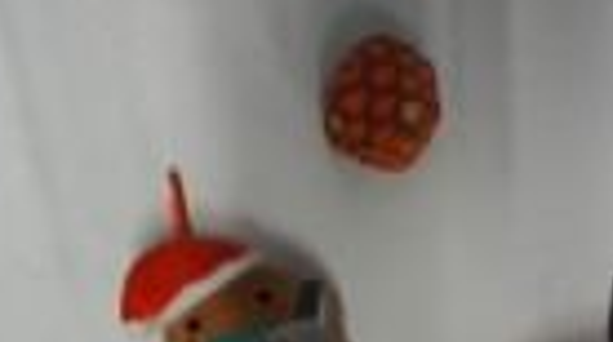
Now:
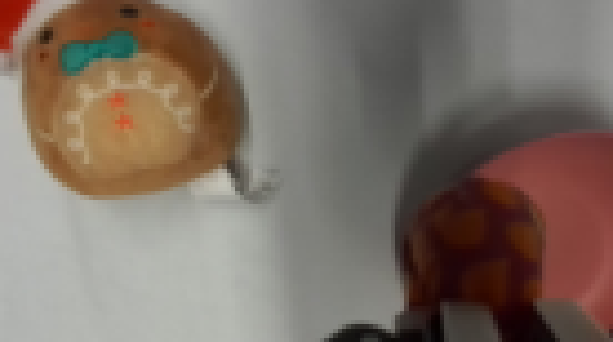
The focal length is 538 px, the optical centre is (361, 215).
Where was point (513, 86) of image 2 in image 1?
[583, 311]
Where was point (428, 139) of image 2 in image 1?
out of view
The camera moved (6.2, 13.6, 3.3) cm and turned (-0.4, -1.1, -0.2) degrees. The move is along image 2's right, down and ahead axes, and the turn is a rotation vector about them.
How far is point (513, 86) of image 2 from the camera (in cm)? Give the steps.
Same point in image 1: (583, 311)
Lens distortion: small
With the camera's turn undone = (583, 311) rotated by (0.4, 1.1, 0.2) degrees = (595, 309)
Shift in y = 309 − 86 = 223 px
Pixels from centre = 309 − 215 = 94 px
Depth = (focal length × move down − pixels from centre × move ahead) / shift = (538 × 13.6 − 94 × 3.3) / 223 = (7316.8 − 310.2) / 223 = 7006.6 / 223 = 31.4 cm
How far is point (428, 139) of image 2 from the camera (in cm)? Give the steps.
Same point in image 1: out of view, so can't triangulate
Depth by eye ≈ 32.2 cm
